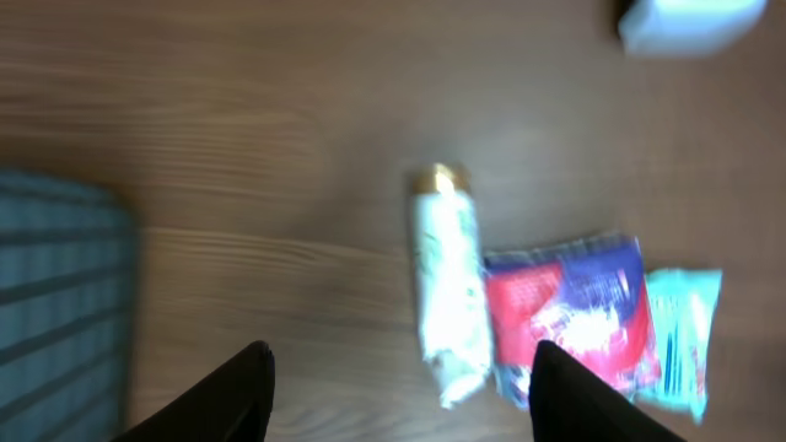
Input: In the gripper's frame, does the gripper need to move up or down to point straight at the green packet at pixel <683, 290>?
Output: You'd move down.
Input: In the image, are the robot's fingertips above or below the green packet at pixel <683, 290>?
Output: In the image, the robot's fingertips are below the green packet at pixel <683, 290>.
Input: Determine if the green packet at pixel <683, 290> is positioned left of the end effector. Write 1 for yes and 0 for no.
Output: 0
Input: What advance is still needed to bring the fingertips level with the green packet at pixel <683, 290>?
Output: 21.0 cm in the pointing direction.
